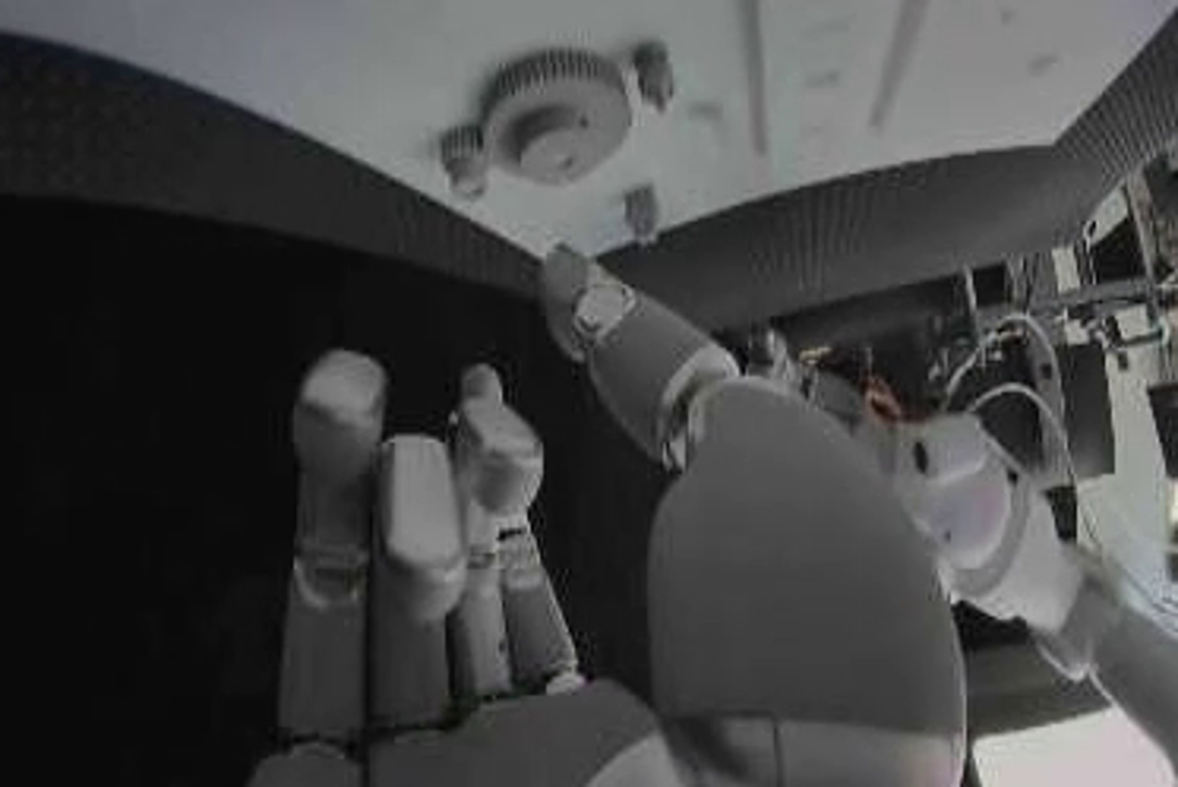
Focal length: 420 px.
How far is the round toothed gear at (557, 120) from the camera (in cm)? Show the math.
Physical size ≈ 4.6 cm
Endpoints: (557, 52), (557, 184)
Apparent size = 184 - 52 = 132 px
Depth = focal length · physical size / apparent size = 420 · 4.6 / 132 = 14.6 cm
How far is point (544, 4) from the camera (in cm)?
10.8
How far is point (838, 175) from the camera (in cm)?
23.0
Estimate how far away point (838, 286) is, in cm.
50.5
